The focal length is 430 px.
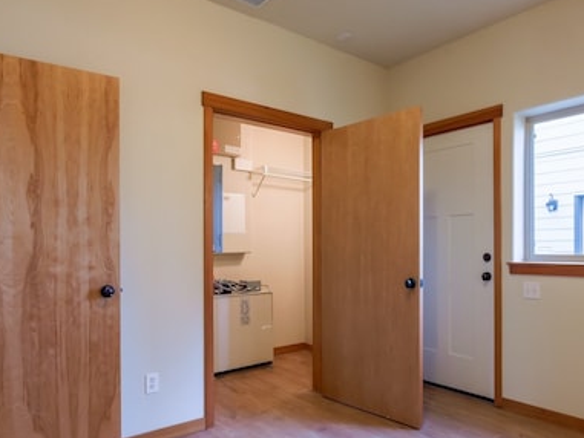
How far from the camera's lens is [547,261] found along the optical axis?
112 inches

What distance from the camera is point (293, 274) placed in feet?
16.3

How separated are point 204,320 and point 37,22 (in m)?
1.89

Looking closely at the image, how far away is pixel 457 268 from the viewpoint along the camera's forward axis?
3.28 meters

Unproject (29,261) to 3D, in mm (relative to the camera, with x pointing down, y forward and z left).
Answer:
(212, 2246, 1241)

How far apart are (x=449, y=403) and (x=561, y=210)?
162 centimetres

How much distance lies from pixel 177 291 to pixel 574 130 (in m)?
2.86

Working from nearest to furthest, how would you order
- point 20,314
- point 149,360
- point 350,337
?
point 20,314 < point 149,360 < point 350,337

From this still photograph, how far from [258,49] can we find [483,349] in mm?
2778

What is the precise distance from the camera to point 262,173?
4748 millimetres

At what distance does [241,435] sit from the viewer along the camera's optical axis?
2.68 meters

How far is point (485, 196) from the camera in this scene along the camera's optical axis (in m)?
3.11

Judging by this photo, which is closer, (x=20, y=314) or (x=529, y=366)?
(x=20, y=314)

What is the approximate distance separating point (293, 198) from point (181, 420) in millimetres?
2814

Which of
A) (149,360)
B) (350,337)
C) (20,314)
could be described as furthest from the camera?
(350,337)

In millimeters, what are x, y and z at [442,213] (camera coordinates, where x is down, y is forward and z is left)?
(-40, 3430, -1251)

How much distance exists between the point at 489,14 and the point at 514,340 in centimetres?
232

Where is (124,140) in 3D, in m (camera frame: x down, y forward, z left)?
(-0.45, 2.68, 0.95)

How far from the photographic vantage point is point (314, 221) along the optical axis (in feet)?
11.7

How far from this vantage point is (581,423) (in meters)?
2.45

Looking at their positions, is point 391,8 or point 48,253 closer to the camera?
point 48,253

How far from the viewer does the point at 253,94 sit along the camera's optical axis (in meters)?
3.19
